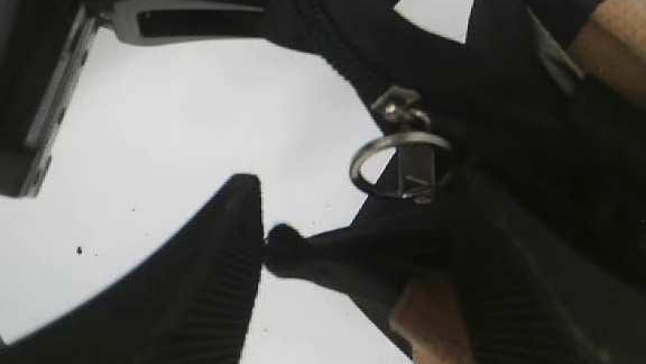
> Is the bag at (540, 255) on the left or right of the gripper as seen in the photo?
right
